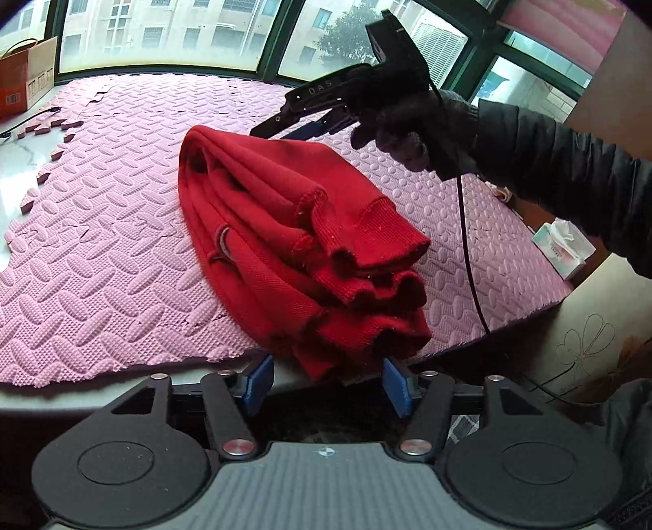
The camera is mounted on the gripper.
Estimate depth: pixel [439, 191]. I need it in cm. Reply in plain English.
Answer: Looking through the camera, pixel [439, 191] is about 50.0 cm away.
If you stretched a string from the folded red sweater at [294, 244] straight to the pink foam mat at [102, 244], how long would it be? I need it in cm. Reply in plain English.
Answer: Straight-line distance, the folded red sweater at [294, 244] to the pink foam mat at [102, 244]: 16.5 cm.
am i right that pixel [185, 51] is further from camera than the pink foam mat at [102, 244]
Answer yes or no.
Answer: yes
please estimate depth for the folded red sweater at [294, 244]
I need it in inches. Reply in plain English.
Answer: The folded red sweater at [294, 244] has a depth from the camera of 6.3 in.
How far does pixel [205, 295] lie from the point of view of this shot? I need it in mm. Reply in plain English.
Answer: In this image, the depth of pixel [205, 295] is roughly 201 mm.
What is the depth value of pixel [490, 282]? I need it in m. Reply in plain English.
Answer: Pixel [490, 282] is at a depth of 0.354 m.
